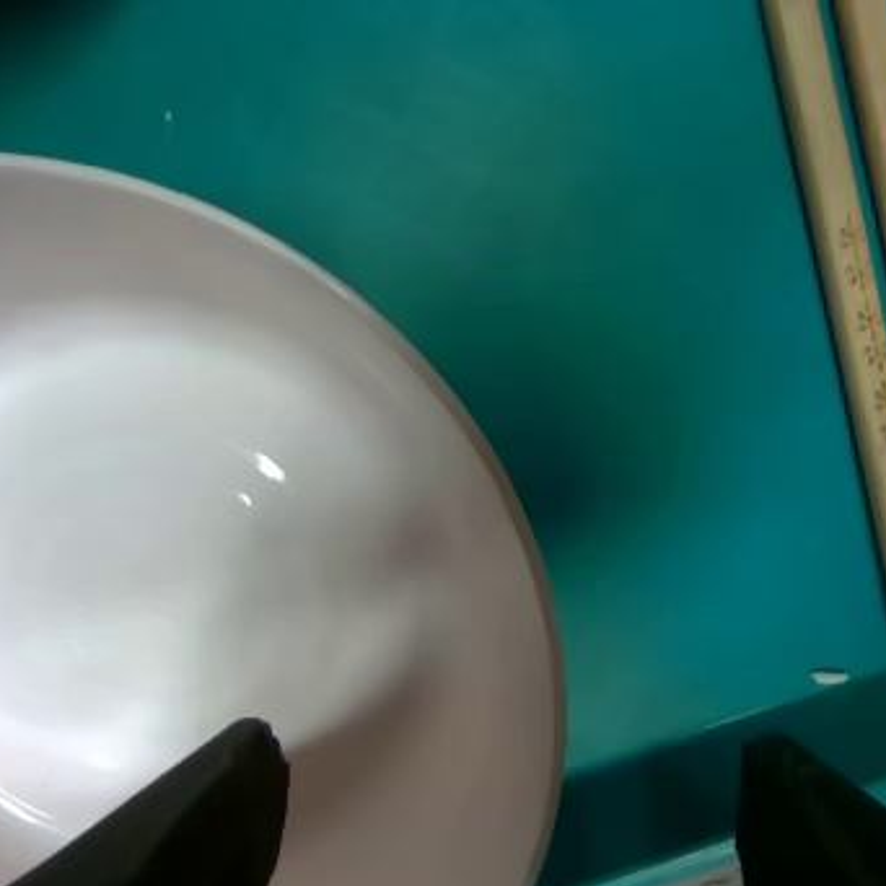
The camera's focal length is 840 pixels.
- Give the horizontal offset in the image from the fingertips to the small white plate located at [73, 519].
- left: 2.7 inches
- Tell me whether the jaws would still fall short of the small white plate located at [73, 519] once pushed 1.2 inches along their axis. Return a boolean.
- true
